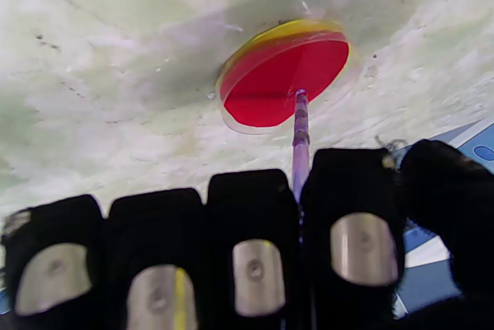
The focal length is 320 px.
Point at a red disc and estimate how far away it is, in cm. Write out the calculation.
Pixel: (304, 64)
Edges: (230, 114), (336, 32)
Span in pixels = √((336 − 230)² + (114 − 32)²) = 134 px
True span ≈ 7.4 cm
Distance from the camera = focal length × true span ÷ span in pixels = 320 × 7.4 ÷ 134 = 17.7 cm
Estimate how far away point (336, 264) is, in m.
0.06
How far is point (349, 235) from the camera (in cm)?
6.4
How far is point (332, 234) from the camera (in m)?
0.07
